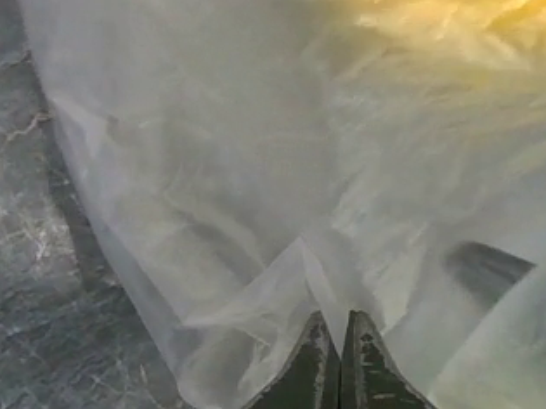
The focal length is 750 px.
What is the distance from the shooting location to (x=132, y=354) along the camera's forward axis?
0.142 meters

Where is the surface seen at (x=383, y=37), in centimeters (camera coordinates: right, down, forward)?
(2.3, -3.4, 15.5)

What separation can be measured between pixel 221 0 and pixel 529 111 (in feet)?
0.240

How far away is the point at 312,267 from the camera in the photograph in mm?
148

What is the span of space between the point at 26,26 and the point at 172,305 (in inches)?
2.15

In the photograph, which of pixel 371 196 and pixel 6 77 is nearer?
pixel 6 77

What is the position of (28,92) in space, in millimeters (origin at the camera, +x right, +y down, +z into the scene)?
(-40, -18, 129)

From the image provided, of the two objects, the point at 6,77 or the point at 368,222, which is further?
the point at 368,222

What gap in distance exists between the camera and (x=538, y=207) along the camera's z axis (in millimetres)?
168

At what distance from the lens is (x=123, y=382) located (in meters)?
0.141

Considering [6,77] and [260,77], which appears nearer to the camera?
[6,77]

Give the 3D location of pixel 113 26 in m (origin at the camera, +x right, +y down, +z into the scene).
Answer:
(-0.027, -0.031, 0.136)

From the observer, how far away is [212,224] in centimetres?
14.5

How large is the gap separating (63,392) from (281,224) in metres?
0.050

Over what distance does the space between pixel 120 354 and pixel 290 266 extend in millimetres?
36

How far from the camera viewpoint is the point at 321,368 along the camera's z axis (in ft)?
0.360

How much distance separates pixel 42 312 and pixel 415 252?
75 mm

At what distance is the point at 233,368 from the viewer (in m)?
0.146

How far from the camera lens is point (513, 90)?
165mm

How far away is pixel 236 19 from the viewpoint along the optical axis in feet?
0.475

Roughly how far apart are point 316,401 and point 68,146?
0.065 m
